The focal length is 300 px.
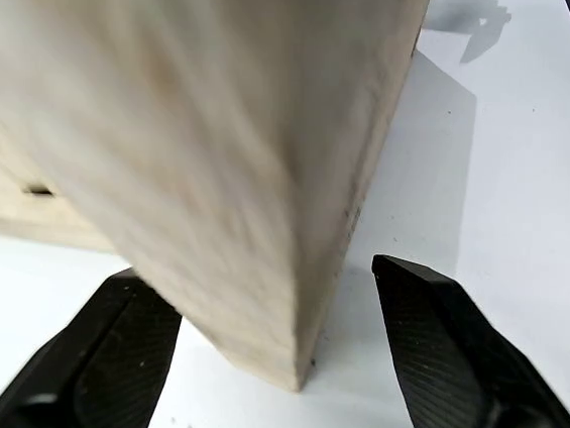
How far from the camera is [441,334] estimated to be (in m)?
0.062

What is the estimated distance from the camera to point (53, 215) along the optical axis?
157 mm

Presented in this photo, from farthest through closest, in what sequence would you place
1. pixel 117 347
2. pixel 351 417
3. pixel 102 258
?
pixel 102 258, pixel 351 417, pixel 117 347

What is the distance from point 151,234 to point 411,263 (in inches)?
2.78

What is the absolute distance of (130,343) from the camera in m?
0.065

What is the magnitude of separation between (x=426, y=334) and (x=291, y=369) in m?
0.038

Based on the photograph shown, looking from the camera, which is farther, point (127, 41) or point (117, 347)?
point (117, 347)

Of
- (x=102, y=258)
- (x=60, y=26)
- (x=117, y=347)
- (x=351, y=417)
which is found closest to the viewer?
(x=60, y=26)

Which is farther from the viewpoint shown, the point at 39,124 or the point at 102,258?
the point at 102,258

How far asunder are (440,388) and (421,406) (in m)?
0.011

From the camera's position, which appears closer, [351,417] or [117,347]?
[117,347]

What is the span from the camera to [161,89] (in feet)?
0.112

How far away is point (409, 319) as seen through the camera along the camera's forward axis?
0.250ft

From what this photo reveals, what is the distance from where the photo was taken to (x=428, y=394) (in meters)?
0.065

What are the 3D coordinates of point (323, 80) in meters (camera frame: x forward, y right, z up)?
(0.041, 0.005, 0.017)

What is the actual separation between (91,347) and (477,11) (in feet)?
1.157

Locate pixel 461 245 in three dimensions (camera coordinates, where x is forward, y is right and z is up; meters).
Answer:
(0.145, 0.085, -0.015)

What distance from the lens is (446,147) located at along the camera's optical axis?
185 mm

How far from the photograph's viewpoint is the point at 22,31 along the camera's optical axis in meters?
0.035

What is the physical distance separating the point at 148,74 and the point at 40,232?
0.172 metres

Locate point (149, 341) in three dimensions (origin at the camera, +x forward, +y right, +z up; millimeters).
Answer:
(71, -32, -30)

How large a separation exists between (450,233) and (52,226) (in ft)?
0.650

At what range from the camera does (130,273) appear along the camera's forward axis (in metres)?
0.075
